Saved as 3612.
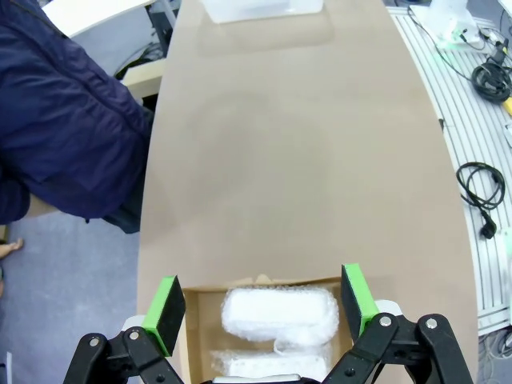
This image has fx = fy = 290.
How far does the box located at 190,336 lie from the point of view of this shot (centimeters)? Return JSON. {"result_cm": 37.8}
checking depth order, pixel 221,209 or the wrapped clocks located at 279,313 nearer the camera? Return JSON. {"result": "wrapped clocks located at 279,313"}
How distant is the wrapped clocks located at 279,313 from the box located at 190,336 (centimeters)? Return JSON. {"result_cm": 13.6}
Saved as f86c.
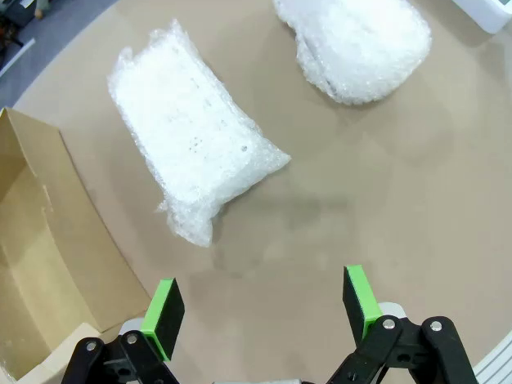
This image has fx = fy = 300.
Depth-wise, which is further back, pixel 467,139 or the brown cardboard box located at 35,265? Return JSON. {"result": "brown cardboard box located at 35,265"}
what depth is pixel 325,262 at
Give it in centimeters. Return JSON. {"result_cm": 23.7}
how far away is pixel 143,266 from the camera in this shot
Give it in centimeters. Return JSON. {"result_cm": 26.2}
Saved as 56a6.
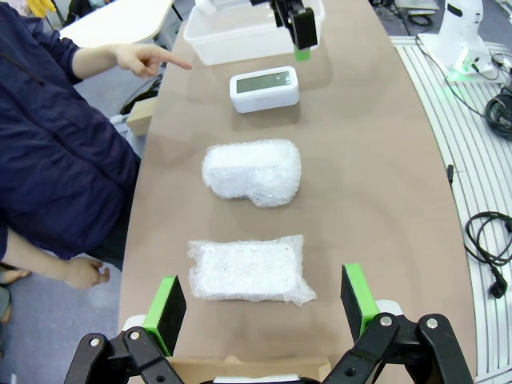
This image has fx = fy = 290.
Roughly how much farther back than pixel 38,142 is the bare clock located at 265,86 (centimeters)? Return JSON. {"result_cm": 13.3}
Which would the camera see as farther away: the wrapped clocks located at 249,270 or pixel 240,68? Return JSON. {"result": "pixel 240,68"}
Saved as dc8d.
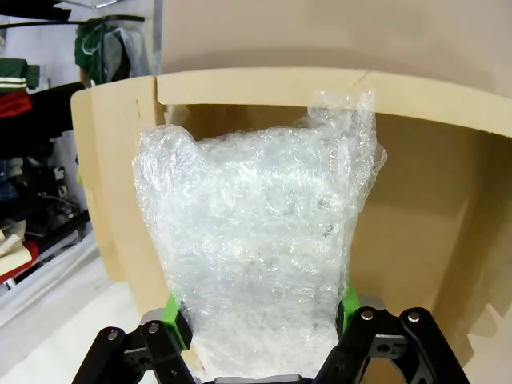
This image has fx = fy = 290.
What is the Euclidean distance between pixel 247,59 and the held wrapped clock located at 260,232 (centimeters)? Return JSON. {"result_cm": 14.4}
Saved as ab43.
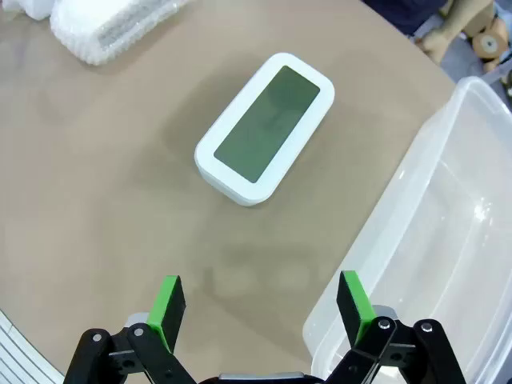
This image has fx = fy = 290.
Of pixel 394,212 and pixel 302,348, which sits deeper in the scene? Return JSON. {"result": "pixel 302,348"}
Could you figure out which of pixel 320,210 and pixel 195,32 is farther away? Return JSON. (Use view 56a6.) {"result": "pixel 195,32"}
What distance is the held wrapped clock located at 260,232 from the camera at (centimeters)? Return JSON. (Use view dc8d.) {"result_cm": 9.7}
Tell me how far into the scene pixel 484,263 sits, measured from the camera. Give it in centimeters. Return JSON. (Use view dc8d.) {"result_cm": 13.2}
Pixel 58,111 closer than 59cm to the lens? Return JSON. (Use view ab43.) {"result": true}
